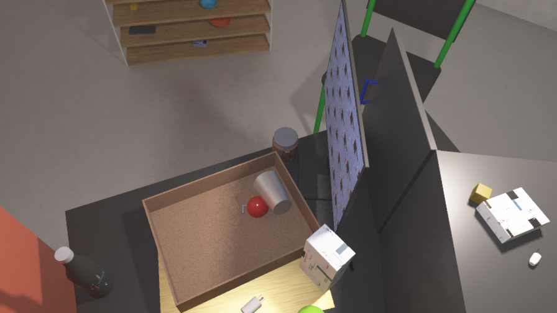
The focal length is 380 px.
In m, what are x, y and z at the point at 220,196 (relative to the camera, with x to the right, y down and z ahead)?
(-0.171, 0.118, 1.111)

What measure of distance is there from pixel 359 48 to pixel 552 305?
4.729 ft

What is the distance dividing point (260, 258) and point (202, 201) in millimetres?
238

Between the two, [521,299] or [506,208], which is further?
[506,208]

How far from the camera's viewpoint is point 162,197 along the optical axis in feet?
3.404

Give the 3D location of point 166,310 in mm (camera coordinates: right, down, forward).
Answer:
(-274, 378, 928)

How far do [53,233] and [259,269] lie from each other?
4.004ft

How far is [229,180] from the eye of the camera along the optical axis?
1129 mm

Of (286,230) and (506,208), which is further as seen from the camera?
(286,230)

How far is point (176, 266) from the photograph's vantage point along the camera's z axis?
988mm

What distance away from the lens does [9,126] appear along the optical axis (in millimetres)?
2014

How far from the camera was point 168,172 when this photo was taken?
1.896 meters

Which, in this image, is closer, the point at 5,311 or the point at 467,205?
the point at 467,205

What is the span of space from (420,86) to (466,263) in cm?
122.0

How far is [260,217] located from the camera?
1.055m

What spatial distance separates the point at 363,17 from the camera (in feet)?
8.916

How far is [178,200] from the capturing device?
1.088 meters
